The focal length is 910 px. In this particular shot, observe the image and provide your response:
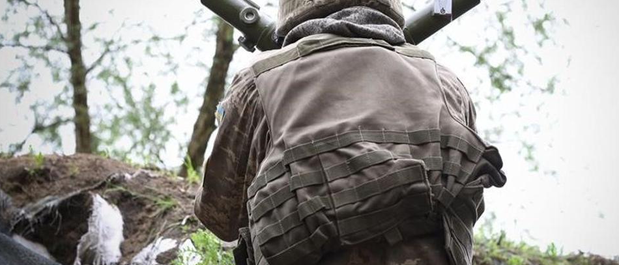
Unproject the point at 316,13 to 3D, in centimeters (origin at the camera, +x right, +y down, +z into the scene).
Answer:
(2, -41, 311)

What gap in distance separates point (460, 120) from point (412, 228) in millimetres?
428

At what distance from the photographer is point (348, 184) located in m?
2.57

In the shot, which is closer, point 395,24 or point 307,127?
point 307,127

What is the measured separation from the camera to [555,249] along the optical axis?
613cm

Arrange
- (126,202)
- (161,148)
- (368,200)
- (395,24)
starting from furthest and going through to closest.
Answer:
(161,148) > (126,202) > (395,24) > (368,200)

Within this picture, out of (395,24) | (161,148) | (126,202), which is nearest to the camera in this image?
(395,24)

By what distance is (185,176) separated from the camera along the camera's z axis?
7.09 metres

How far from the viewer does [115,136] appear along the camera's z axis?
7.83 meters

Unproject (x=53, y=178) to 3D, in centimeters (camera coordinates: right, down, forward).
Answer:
(-160, 29, 567)

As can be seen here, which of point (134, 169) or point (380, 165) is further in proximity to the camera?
point (134, 169)

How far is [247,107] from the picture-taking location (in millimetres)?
2899

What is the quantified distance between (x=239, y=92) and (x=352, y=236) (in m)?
0.66

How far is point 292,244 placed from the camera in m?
2.59

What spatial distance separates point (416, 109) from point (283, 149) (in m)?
0.43

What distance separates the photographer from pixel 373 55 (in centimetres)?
285

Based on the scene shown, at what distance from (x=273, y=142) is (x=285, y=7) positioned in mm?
676

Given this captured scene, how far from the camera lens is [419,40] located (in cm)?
388

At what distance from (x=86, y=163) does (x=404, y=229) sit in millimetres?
3634

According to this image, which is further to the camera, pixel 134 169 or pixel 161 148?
pixel 161 148

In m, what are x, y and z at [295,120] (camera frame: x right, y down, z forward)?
(-0.04, -0.04, 2.71)

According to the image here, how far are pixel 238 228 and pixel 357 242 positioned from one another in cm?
61

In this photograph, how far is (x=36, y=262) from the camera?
4.43 meters
